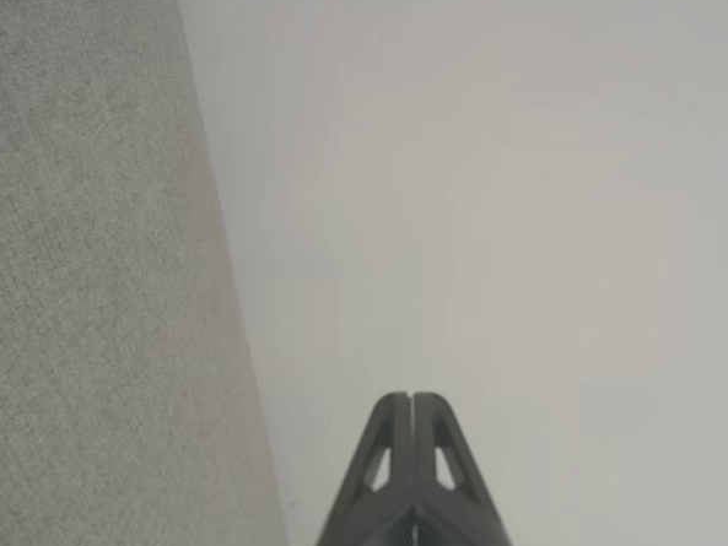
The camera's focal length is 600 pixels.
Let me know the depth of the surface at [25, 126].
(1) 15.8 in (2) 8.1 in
2
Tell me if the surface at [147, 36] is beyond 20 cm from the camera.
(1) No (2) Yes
2
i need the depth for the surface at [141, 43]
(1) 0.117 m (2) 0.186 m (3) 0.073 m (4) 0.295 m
4
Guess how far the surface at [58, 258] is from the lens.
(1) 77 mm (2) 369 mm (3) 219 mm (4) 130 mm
3
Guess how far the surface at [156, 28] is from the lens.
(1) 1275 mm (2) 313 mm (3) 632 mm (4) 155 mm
2
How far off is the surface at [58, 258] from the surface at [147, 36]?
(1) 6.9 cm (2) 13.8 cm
2
